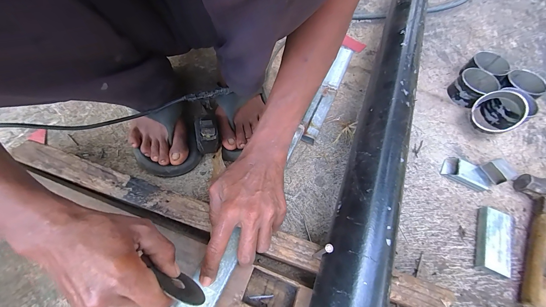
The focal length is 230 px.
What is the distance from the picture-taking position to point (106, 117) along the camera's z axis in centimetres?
45.1

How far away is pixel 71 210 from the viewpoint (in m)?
0.213

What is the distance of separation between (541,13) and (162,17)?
994 mm

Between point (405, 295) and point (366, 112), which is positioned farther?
point (366, 112)

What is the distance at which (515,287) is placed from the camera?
0.337 metres

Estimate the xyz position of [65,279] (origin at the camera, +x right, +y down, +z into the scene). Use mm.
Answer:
(-172, 104, 193)

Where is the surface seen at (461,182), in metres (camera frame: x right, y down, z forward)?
(0.330, 0.050, 0.409)

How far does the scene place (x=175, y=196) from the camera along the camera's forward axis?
329mm

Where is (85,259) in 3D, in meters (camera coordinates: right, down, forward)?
(-0.155, 0.087, 0.192)

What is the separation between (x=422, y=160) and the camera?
17.15 inches

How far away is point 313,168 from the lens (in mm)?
420

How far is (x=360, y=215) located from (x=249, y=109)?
26.4 centimetres

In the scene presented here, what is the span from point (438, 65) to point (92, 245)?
2.343 ft

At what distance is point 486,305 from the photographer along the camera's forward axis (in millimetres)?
328

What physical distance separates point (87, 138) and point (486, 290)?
68.8 centimetres

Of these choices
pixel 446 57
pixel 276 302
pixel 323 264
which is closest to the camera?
pixel 323 264

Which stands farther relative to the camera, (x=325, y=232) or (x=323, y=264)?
(x=325, y=232)

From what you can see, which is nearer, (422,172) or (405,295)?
(405,295)

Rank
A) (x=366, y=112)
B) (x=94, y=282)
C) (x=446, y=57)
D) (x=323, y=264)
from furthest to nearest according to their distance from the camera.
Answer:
(x=446, y=57), (x=366, y=112), (x=323, y=264), (x=94, y=282)

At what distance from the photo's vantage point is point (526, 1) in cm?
70.0

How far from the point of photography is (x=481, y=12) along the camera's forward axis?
26.05 inches

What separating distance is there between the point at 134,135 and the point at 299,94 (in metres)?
0.286

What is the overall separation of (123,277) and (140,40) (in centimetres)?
26.3
